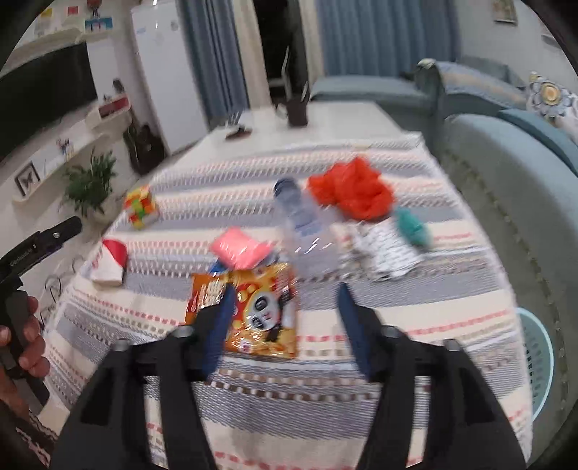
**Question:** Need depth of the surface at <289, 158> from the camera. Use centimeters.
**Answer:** 46.5 centimeters

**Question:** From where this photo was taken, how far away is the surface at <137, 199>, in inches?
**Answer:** 13.5 inches

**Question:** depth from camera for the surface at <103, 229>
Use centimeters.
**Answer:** 119.0 centimeters

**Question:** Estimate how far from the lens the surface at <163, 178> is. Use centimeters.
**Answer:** 51.4 centimeters

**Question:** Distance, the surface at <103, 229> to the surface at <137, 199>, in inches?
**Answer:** 52.8 inches

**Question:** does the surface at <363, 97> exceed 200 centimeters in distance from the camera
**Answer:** No

